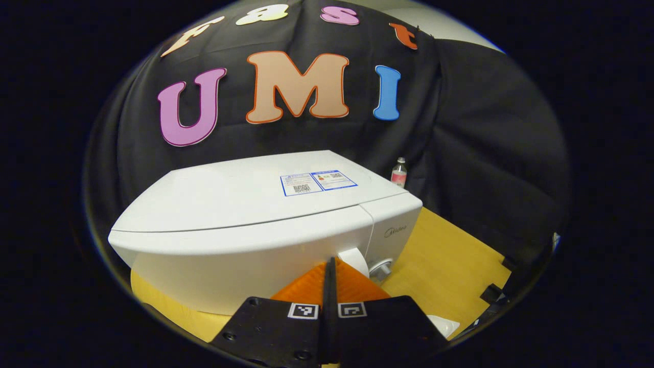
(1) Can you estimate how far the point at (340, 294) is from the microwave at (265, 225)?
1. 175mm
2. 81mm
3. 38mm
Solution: 2.
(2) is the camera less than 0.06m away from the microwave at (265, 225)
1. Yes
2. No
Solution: 2.
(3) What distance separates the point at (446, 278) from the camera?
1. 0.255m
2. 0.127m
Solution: 1.
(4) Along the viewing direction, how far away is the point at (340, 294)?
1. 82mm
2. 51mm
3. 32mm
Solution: 1.
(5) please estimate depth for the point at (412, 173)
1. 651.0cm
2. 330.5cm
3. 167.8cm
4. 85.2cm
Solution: 4.
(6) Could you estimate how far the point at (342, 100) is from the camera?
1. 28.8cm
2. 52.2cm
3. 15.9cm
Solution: 2.
